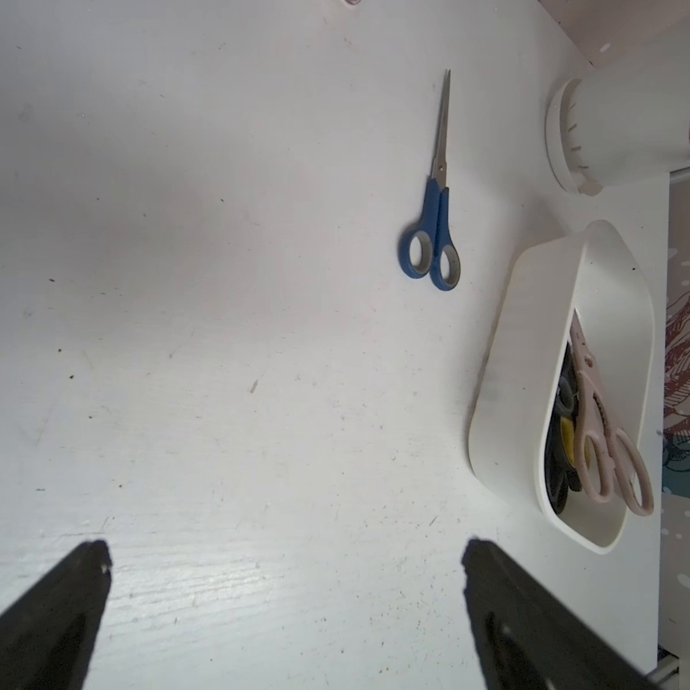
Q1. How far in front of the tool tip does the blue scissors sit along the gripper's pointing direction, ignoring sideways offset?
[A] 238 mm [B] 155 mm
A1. [A]

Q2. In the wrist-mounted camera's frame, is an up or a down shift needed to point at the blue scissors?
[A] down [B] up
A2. [B]

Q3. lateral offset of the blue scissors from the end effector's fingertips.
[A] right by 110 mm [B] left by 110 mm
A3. [A]

